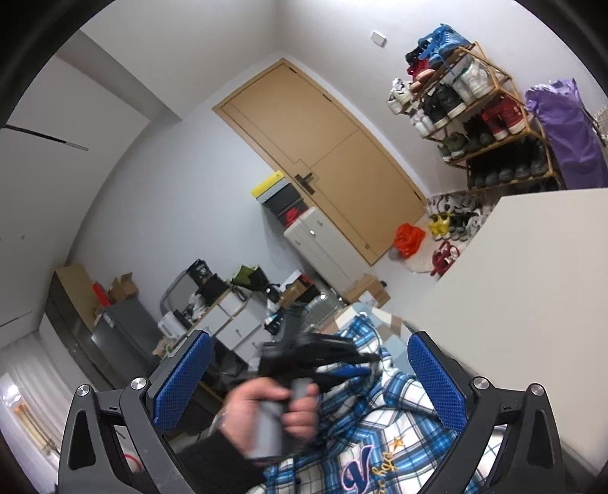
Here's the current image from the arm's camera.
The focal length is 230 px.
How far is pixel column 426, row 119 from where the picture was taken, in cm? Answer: 99.8 centimetres
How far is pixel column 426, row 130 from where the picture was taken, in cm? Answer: 107.0 centimetres
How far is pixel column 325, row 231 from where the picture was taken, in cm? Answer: 156.3 centimetres
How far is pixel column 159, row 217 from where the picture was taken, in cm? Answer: 188.8 centimetres
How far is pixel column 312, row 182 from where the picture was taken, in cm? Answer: 199.7 centimetres
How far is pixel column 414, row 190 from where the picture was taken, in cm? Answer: 209.7 centimetres
